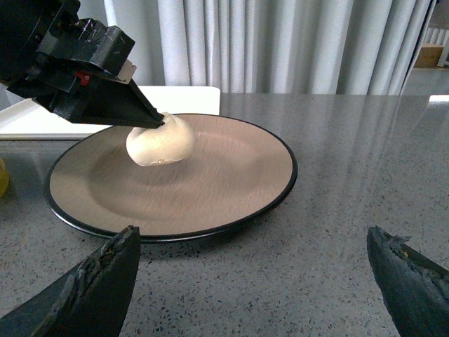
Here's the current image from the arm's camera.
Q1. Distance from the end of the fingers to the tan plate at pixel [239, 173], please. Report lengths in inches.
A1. 7.5 inches

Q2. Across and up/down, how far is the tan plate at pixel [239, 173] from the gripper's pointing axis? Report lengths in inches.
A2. right by 0.3 inches, down by 3.0 inches

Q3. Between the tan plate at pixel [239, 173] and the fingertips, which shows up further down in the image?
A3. the fingertips

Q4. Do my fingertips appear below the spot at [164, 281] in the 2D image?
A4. no

